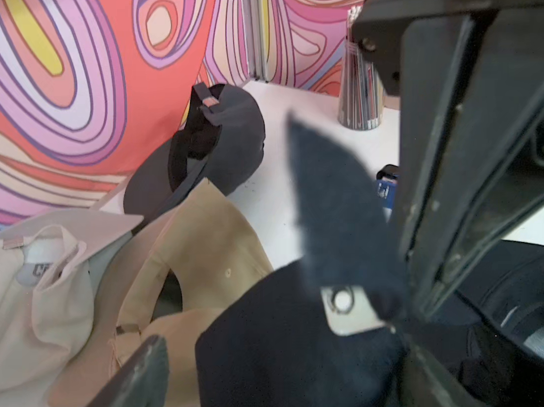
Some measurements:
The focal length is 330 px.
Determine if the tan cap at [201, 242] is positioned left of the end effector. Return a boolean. true
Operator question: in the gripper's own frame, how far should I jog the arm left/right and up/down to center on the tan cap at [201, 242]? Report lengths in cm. left: 8.2, down: 14.4
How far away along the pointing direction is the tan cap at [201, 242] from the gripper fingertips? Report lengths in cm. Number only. 22.4
